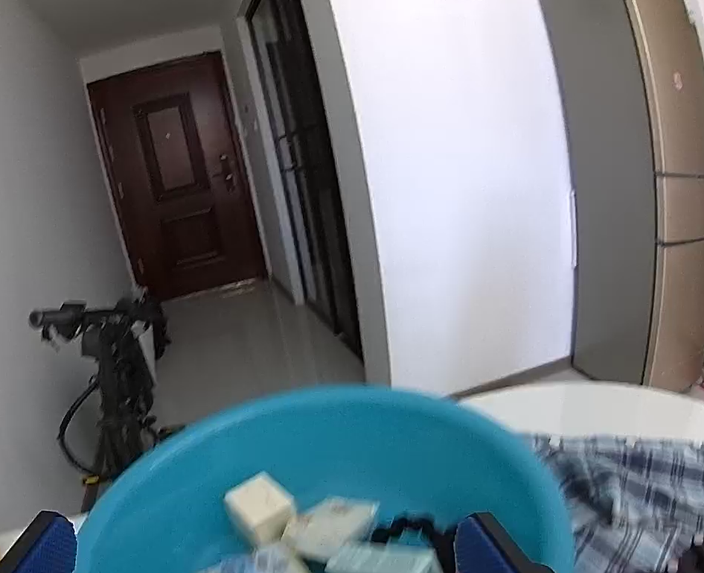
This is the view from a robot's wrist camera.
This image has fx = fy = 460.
Query: Depth reading at the surface at 278,208, in feet? Tell me briefly.
Result: Looks like 10.8 feet.
Query: I want the one farther from the camera, the surface at 566,50 or the surface at 257,268. Tell me briefly.
Result: The more distant is the surface at 257,268.
Query: How far away does the surface at 332,74 sit from the point where this was shot, in feet? Tell me briefly.
Result: I'd say 5.1 feet.
Query: What distance is the surface at 208,173 from the camera at, in feet? Tell me briefly.
Result: Estimated at 12.7 feet.
Query: distance the surface at 566,50 and the surface at 332,74
In feet, please. Tell me briefly.
Result: Estimated: 3.2 feet.
